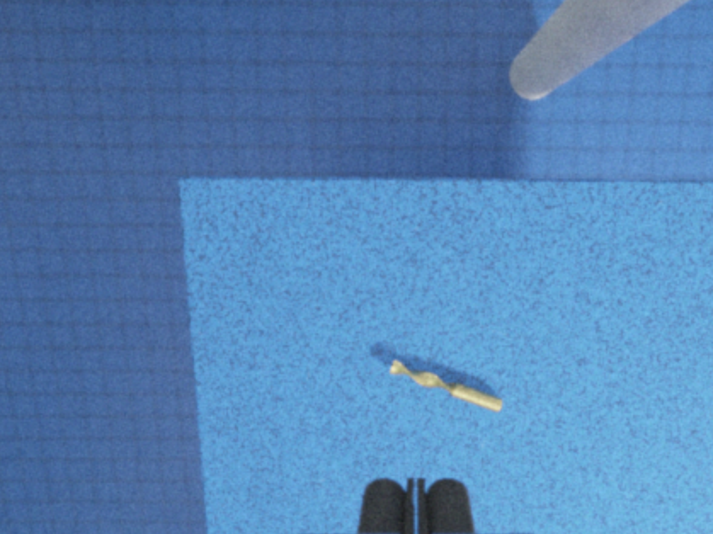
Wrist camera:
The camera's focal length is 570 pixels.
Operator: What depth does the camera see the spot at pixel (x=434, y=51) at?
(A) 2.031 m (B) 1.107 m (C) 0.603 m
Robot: (B)
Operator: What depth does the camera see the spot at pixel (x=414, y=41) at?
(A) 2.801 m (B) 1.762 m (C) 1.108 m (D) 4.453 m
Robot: (C)
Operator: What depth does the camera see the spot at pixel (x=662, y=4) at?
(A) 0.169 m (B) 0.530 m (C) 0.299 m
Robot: (B)
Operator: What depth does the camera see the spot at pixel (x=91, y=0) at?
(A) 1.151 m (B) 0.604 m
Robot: (A)
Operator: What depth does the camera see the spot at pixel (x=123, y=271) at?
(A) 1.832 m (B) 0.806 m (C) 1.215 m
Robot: (C)
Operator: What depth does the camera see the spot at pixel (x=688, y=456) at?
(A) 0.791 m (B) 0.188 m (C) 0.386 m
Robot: (C)
